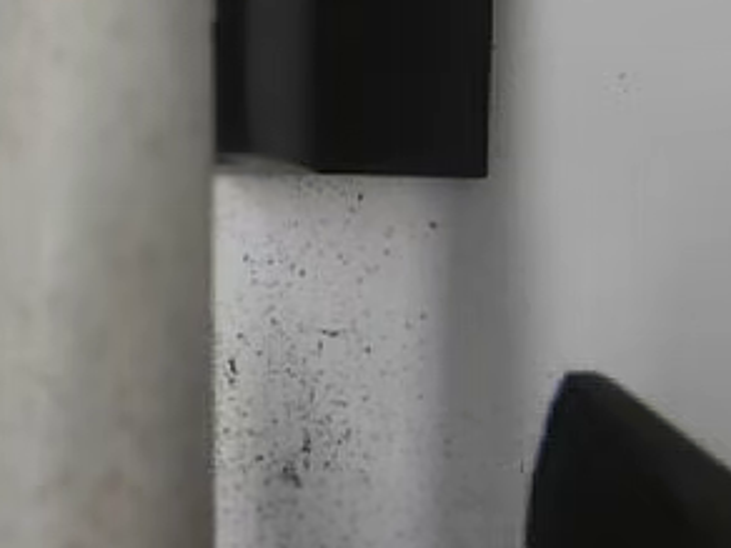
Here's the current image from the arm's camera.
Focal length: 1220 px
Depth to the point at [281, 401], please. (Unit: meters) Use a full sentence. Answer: The z-distance from the camera to the point at [281, 401] is 0.225 m.
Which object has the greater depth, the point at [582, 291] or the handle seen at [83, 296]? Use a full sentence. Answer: As for the point at [582, 291] and the handle seen at [83, 296], the farther away is the point at [582, 291].
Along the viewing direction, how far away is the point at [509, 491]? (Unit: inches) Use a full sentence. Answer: In this image, the depth of the point at [509, 491] is roughly 8.9 in.
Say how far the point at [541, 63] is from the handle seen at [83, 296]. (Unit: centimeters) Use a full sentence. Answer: The straight-line distance between the point at [541, 63] and the handle seen at [83, 296] is 15.3 cm.
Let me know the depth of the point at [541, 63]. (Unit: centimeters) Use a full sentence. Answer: The point at [541, 63] lies at roughly 21.9 cm from the camera.
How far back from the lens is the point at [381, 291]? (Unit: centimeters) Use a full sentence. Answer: From where the picture was taken, the point at [381, 291] is about 22.3 cm away.
